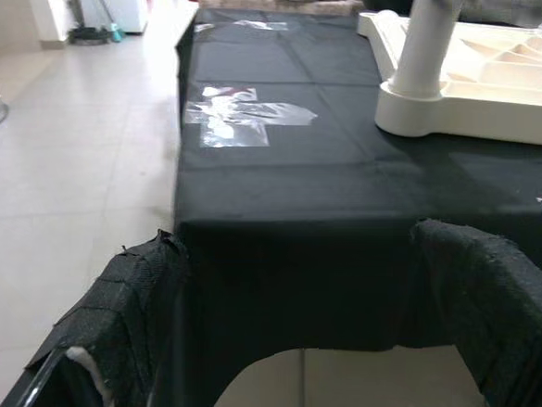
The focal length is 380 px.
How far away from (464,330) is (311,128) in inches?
10.84

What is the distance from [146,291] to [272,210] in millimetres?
164

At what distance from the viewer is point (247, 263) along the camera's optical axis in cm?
24.3

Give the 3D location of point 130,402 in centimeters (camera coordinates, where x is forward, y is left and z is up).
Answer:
(7.1, 2.7, -3.8)

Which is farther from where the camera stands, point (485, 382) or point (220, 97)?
point (220, 97)

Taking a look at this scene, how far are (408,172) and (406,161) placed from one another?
0.02 meters

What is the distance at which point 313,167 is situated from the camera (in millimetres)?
283

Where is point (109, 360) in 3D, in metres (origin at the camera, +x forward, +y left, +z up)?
(0.064, 0.027, -0.027)

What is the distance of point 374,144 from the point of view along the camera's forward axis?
12.58 inches

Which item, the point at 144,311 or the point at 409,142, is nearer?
the point at 144,311

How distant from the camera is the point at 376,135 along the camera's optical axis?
33.4 centimetres

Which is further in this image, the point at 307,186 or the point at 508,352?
the point at 307,186

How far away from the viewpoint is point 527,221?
0.24 metres

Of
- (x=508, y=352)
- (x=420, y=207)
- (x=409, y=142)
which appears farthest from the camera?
(x=409, y=142)

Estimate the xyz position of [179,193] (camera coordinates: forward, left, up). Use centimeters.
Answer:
(25.0, 6.1, 0.7)

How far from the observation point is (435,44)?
29.1cm

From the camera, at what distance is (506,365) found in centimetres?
6.7

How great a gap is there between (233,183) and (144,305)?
0.620 feet

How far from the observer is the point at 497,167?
30.3 cm

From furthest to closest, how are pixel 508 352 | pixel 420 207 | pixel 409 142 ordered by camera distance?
1. pixel 409 142
2. pixel 420 207
3. pixel 508 352

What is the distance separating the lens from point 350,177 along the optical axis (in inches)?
10.78

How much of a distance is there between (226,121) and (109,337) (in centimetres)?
29.5

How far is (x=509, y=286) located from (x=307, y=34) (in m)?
0.71
